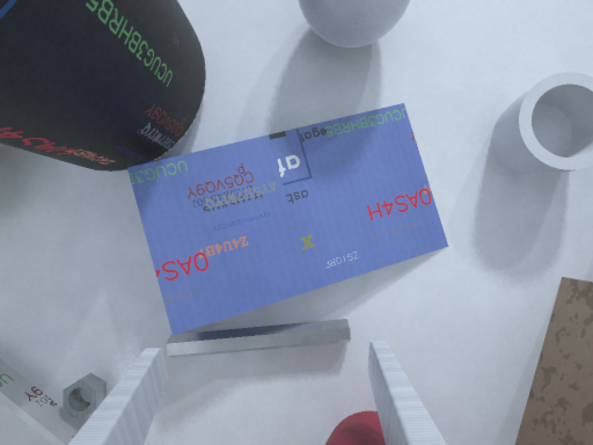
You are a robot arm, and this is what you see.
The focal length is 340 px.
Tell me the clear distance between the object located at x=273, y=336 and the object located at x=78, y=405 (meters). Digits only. 0.030
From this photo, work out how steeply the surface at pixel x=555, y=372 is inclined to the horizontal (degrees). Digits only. 90
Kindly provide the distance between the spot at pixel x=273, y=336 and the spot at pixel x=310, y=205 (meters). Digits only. 0.050
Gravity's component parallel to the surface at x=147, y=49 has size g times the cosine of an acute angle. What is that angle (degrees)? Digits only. 0
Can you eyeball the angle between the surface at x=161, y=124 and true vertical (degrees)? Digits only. 0
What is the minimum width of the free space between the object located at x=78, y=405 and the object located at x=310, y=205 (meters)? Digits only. 0.043
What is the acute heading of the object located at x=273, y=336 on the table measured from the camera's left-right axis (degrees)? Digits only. 6
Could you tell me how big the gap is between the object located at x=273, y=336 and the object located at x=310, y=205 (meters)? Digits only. 0.004
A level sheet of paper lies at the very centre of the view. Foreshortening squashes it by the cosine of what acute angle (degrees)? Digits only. 3
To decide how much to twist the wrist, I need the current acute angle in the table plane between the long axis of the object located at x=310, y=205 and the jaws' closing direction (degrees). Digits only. 14
